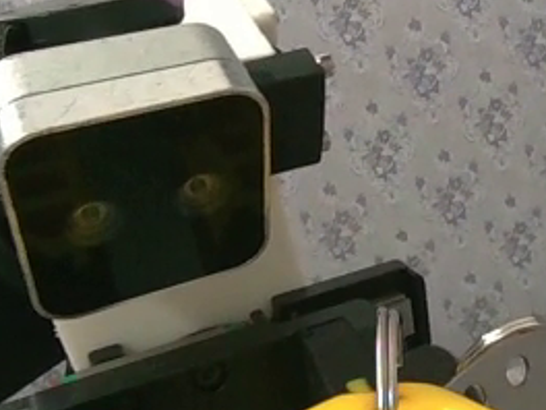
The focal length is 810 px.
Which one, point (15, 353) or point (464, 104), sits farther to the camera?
point (464, 104)

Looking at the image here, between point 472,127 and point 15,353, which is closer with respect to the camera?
point 15,353

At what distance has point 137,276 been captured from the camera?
15.4 centimetres

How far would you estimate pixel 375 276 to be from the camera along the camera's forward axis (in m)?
0.19

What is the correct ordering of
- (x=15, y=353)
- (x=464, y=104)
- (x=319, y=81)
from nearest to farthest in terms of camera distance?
(x=319, y=81), (x=15, y=353), (x=464, y=104)

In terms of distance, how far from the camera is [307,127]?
0.15 meters

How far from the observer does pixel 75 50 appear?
0.14m

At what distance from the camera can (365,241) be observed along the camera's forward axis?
30.74 inches

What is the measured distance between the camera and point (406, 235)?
2.576 feet

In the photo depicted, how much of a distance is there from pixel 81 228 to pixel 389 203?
64.9 cm

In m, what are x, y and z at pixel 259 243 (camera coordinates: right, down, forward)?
(-0.002, 0.007, 0.159)

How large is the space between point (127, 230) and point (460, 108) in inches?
25.85

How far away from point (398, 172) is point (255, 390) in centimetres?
61.8

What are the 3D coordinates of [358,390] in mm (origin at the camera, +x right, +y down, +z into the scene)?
(16, 34, 153)

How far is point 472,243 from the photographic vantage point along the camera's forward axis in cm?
79.6

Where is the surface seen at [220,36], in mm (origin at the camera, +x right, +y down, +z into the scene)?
(-9, -30, 141)

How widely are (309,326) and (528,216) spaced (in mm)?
671

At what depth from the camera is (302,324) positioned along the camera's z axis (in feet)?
0.58

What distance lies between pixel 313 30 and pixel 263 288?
0.57 m

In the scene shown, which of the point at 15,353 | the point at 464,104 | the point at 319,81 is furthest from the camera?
the point at 464,104

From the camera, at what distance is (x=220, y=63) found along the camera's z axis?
0.14 metres

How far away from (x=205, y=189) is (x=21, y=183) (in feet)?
0.10
